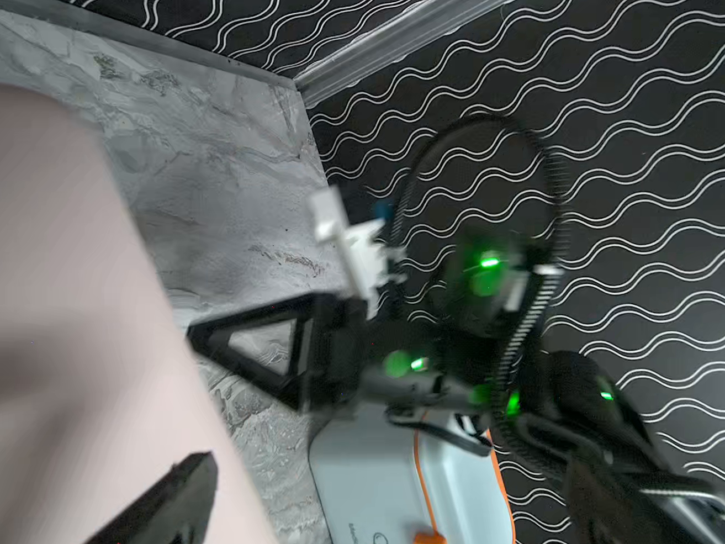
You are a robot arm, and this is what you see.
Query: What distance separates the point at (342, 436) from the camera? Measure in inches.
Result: ~15.3 in
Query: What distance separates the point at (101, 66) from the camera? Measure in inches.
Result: ~11.7 in
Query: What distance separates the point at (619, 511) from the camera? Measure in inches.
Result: ~3.0 in
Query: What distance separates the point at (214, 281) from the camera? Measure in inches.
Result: ~13.6 in
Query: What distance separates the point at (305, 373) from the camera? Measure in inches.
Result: ~8.4 in
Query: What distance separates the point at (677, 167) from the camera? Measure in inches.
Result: ~15.7 in
